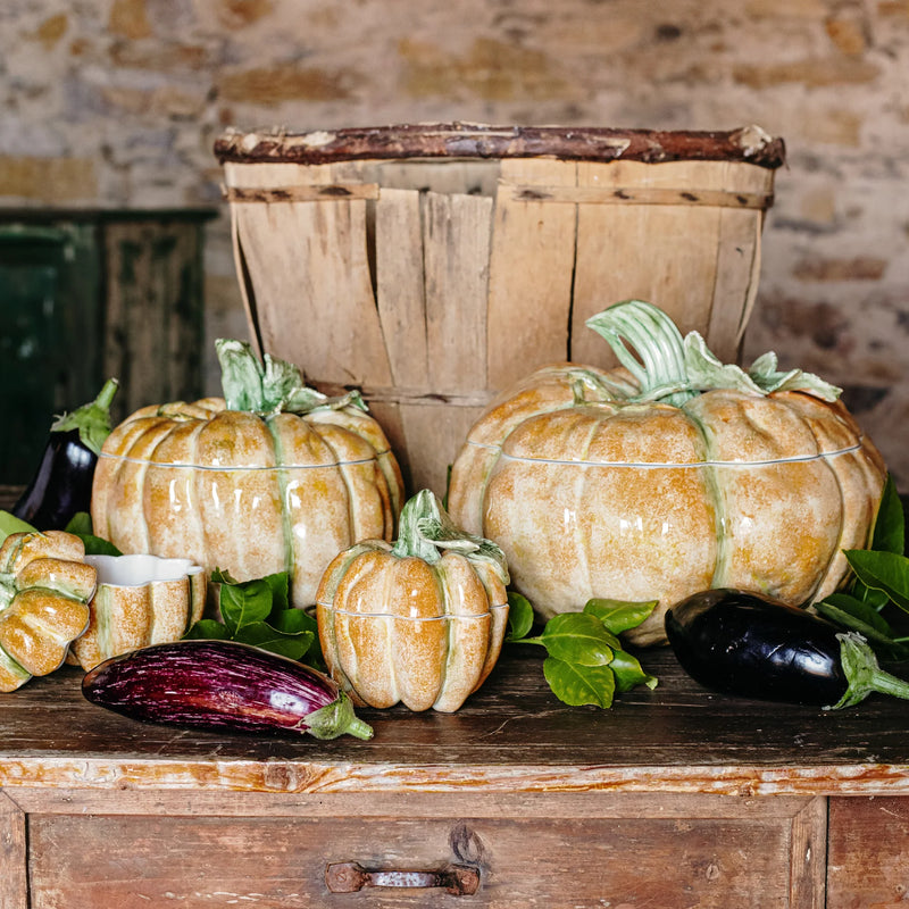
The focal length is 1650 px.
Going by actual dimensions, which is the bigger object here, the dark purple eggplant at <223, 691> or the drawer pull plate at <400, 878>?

the dark purple eggplant

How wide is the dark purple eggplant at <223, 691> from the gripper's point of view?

0.06 m

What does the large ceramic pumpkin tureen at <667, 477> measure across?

0.33 m

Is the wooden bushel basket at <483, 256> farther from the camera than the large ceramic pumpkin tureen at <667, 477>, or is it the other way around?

the wooden bushel basket

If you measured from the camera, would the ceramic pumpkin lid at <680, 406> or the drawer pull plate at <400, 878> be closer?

the drawer pull plate

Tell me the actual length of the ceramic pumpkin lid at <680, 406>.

0.30 m

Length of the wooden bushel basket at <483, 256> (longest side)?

0.47 m

